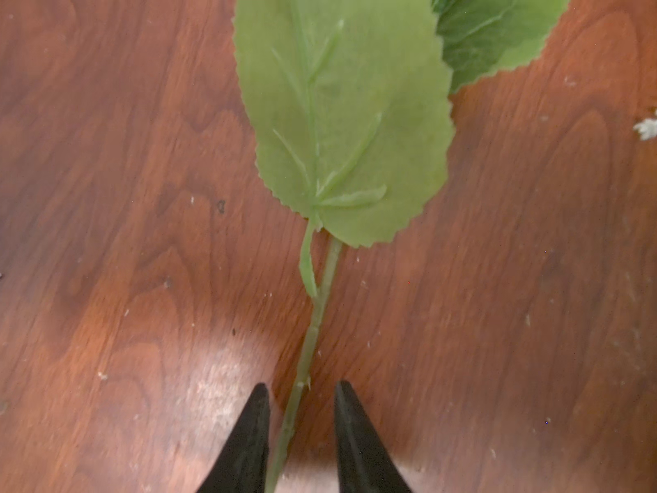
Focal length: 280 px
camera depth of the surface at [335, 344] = 10.7 cm.
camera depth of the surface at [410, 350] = 10.8 cm.
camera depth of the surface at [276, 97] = 8.4 cm.
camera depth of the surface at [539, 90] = 11.4 cm.
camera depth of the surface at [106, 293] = 10.5 cm.
